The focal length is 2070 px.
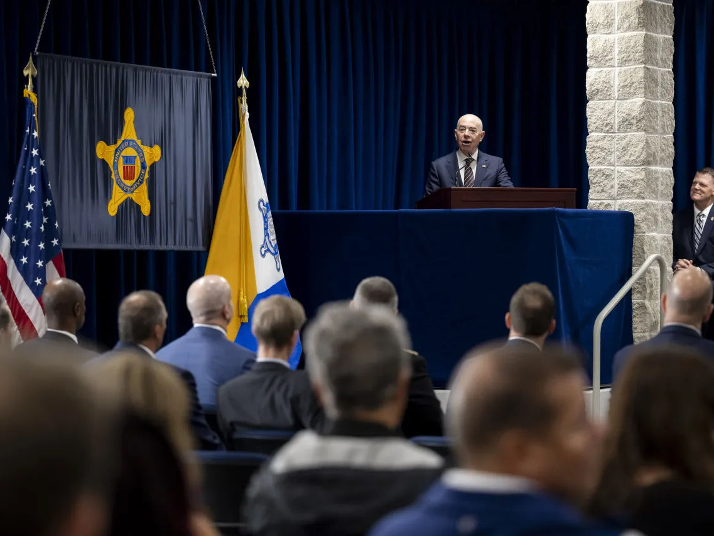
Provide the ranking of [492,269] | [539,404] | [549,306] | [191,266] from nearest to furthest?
[539,404] → [549,306] → [492,269] → [191,266]

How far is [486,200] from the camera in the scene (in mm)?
12663

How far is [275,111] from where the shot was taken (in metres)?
15.9

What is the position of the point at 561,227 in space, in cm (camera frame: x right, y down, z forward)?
(123, -24, 1242)

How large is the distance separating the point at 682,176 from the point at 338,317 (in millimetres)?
14374

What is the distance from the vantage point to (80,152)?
39.6ft

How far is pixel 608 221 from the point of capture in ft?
42.9

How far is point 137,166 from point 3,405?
37.5ft

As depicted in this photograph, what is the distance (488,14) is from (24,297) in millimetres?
9167

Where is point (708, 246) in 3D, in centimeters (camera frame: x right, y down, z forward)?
(264, -17, 1552)

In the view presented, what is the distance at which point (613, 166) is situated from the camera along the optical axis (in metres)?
14.0

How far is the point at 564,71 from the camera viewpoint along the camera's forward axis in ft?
62.4

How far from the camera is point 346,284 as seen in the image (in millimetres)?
13344

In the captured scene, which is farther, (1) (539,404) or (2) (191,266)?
(2) (191,266)

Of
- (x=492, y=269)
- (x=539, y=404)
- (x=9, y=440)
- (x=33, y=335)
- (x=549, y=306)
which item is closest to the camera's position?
(x=9, y=440)

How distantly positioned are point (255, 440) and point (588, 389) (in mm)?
7866

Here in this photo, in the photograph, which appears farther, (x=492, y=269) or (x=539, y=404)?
(x=492, y=269)

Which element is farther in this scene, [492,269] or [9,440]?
[492,269]

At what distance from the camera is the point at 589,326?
12.8m

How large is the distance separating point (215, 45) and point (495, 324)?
3.66 meters

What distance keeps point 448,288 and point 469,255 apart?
0.90ft

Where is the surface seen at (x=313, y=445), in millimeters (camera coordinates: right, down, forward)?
(-74, 298, 3465)

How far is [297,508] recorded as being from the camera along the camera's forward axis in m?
3.37
